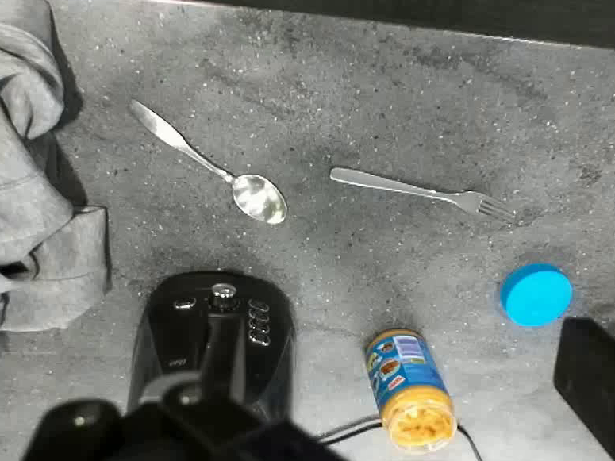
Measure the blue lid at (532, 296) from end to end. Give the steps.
Real size ~ 7.1 cm
Endpoints: (504, 310), (567, 279)
Size in pixels = sqrt((567 - 504)**2 + (310 - 279)**2) = 70 px
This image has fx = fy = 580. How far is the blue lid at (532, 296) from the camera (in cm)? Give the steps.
Distance from the camera = focal length * real size / size in pixels = 580 * 7.1 / 70 = 58.8 cm
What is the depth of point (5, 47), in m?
0.449
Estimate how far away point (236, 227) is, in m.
0.579
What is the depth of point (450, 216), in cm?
58.9
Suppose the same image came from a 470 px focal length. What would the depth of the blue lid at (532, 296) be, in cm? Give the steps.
Distance from the camera = focal length * real size / size in pixels = 470 * 7.1 / 70 = 47.7 cm
